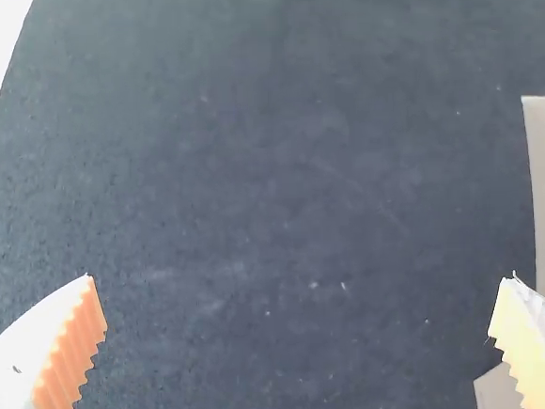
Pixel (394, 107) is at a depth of 43 cm.
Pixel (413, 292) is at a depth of 34 cm.
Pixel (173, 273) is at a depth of 35 cm.
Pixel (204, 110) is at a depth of 43 cm.
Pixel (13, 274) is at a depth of 36 cm.
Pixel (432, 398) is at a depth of 30 cm.
